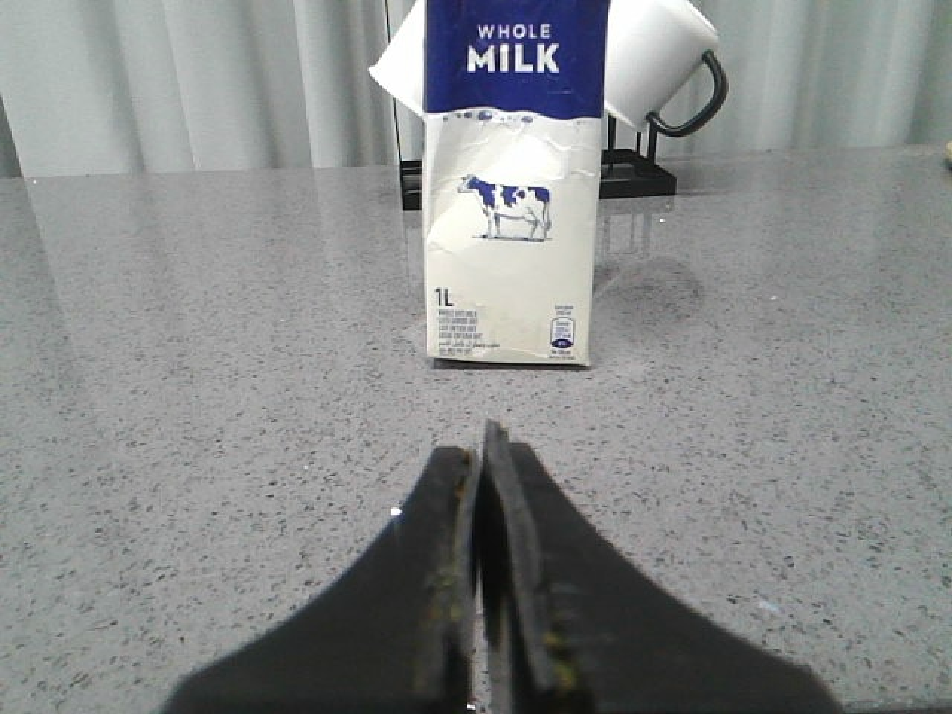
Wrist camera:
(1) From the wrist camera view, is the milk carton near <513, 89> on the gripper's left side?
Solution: No.
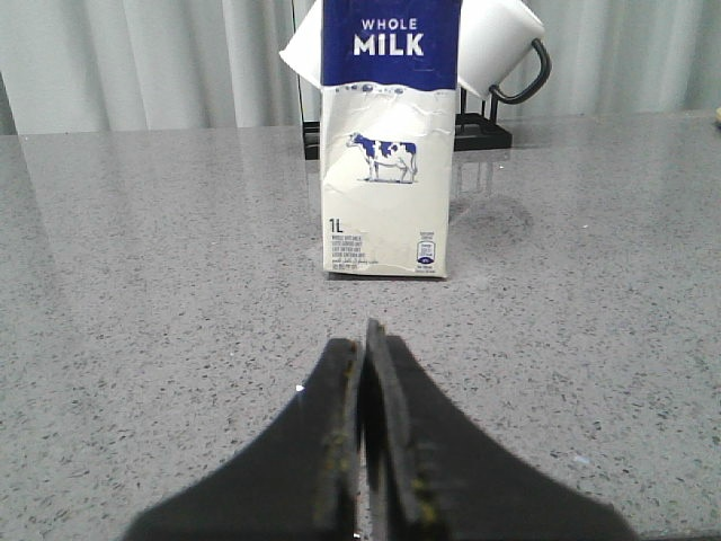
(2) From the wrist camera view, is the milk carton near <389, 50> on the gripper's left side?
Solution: No.
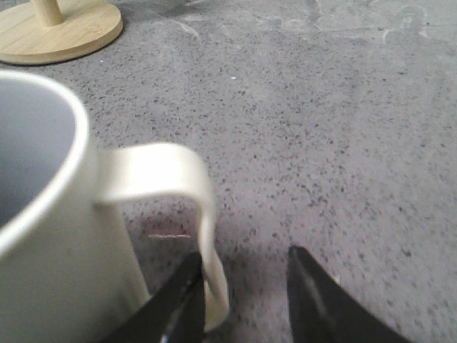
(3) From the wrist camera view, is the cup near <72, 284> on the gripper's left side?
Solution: Yes.
